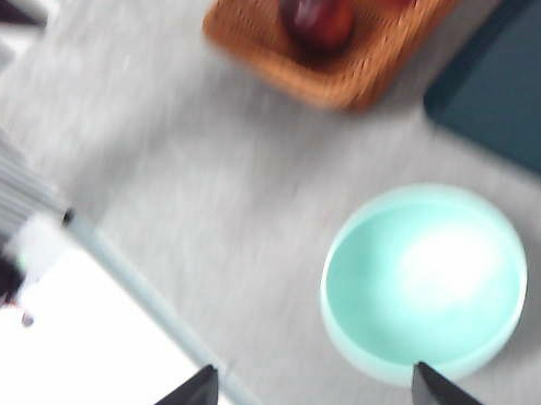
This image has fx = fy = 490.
**Question:** how much distance between gripper fingers and the teal bowl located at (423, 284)
No need to be exact.
**Answer:** 24 cm.

